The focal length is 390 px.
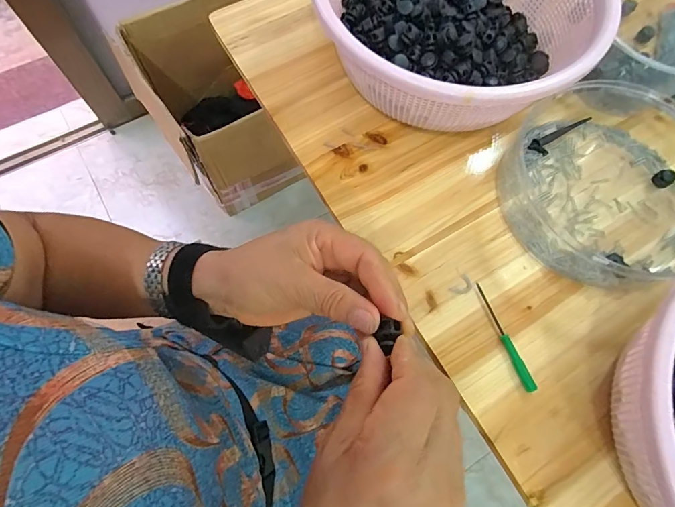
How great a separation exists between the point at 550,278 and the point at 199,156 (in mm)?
796

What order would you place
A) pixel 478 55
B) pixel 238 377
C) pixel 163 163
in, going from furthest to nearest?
1. pixel 163 163
2. pixel 238 377
3. pixel 478 55

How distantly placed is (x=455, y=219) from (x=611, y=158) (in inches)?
7.42

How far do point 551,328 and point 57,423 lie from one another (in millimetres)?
364

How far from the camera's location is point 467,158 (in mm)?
413

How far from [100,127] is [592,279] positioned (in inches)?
58.84

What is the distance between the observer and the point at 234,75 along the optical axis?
1254 millimetres

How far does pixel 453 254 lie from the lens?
0.374 m

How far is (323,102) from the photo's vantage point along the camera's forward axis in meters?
0.435

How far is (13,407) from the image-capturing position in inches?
6.59

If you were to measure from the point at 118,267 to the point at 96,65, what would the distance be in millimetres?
1289

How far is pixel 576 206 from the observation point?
0.391m

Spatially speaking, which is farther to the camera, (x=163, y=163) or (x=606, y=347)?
(x=163, y=163)

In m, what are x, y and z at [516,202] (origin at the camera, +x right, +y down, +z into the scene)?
(0.180, -0.051, 0.394)

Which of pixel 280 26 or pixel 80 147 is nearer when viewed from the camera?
pixel 280 26

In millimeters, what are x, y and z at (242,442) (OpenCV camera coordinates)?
(-88, 176, 365)

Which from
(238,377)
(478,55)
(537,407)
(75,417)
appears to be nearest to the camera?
(75,417)

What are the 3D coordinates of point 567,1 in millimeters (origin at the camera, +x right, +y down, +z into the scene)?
(287, -313, 488)

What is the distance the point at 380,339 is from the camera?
0.222 m

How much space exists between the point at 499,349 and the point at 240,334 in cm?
22.1

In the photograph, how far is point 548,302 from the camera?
1.181 ft

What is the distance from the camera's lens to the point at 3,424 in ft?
0.528

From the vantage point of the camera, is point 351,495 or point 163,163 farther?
point 163,163
